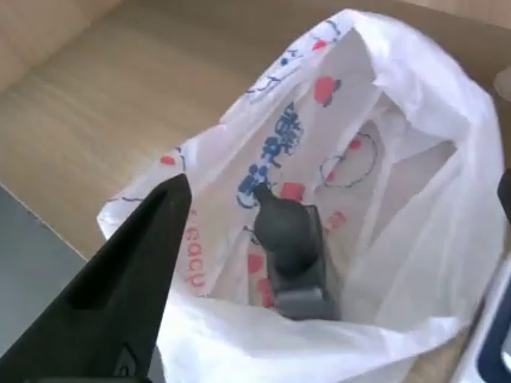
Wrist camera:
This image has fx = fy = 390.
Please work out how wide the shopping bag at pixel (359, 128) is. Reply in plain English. The true width of the shopping bag at pixel (359, 128) is 32.0 centimeters.
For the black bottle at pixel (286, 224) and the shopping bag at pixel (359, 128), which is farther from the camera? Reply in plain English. Ranking the black bottle at pixel (286, 224) and the shopping bag at pixel (359, 128) by depth, the farther comes out as the shopping bag.
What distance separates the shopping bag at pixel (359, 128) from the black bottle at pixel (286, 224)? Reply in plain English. The direct distance between the shopping bag at pixel (359, 128) and the black bottle at pixel (286, 224) works out to 21.0 centimeters.
